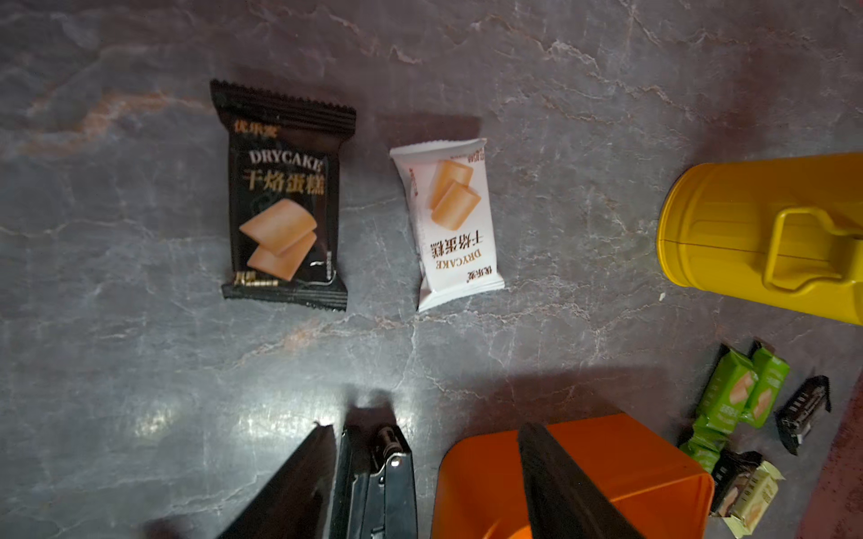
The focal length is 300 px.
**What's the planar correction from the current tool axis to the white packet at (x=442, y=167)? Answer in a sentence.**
The gripper should go 0.3 inches right and 2.4 inches up.

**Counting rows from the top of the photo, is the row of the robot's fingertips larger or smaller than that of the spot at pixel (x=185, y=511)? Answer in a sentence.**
The row number is smaller for the robot's fingertips.

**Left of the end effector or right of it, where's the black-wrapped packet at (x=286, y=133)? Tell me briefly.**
Left, that's it.

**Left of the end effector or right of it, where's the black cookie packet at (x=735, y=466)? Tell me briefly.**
Right, that's it.

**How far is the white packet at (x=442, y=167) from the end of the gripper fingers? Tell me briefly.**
4.4 inches from the fingertips.

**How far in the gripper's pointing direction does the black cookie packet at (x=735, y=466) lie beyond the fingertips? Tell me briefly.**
Around 4.9 inches forward.

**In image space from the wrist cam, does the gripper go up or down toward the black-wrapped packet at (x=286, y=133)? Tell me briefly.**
Needs to go up.

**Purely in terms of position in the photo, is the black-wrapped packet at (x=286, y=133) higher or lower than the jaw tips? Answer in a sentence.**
The black-wrapped packet at (x=286, y=133) is higher in the photo.

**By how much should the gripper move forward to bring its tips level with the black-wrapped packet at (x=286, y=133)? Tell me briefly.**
Around 2.8 inches forward.

